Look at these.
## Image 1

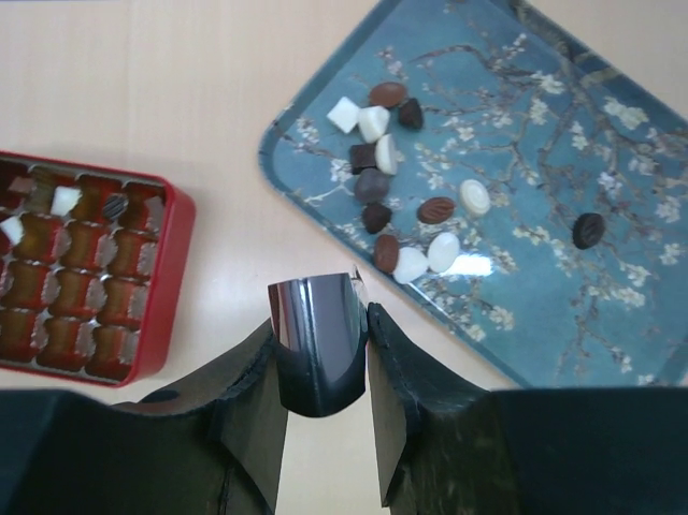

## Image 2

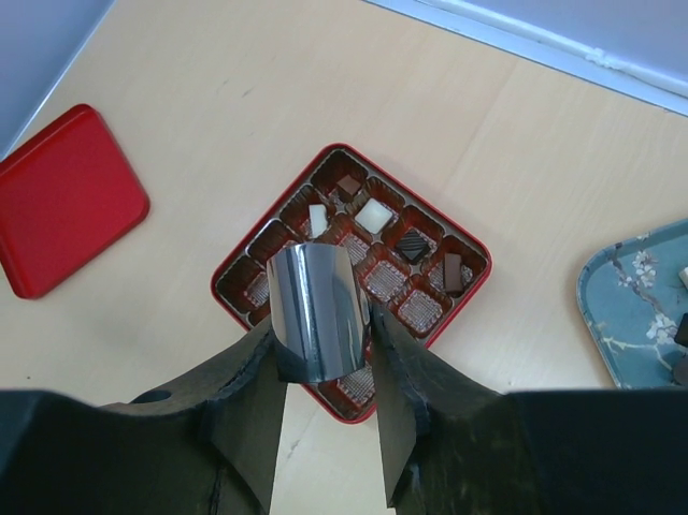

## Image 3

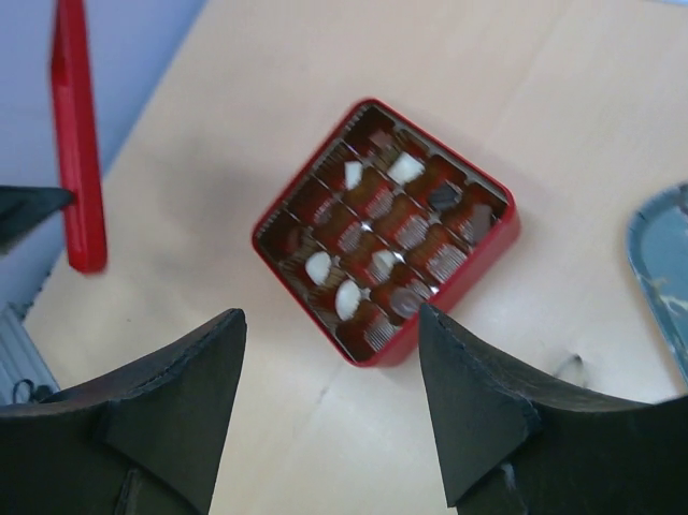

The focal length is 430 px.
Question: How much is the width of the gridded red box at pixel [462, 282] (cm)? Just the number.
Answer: 19.0

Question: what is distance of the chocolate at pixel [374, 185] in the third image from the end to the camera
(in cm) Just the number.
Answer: 39.1

